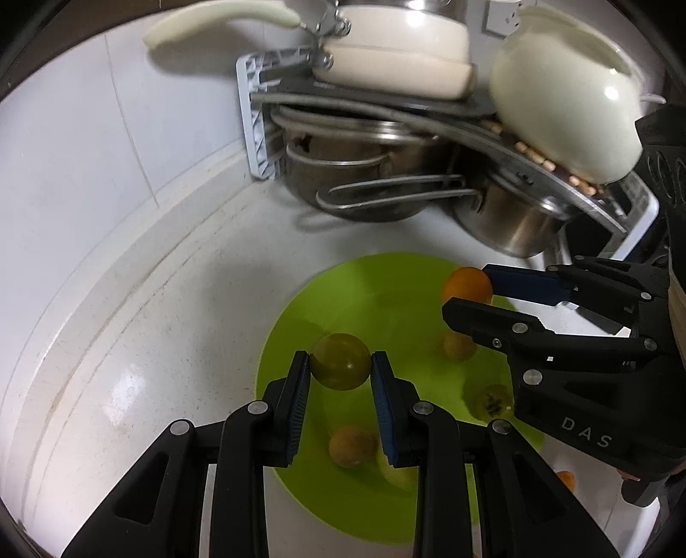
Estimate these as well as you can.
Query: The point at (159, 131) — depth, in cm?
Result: 17.2
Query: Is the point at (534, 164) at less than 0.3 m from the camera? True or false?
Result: true
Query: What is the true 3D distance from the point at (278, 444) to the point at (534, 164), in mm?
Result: 225
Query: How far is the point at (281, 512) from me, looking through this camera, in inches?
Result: 4.8
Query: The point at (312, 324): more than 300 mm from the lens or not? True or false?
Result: false
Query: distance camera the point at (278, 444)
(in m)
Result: 0.063
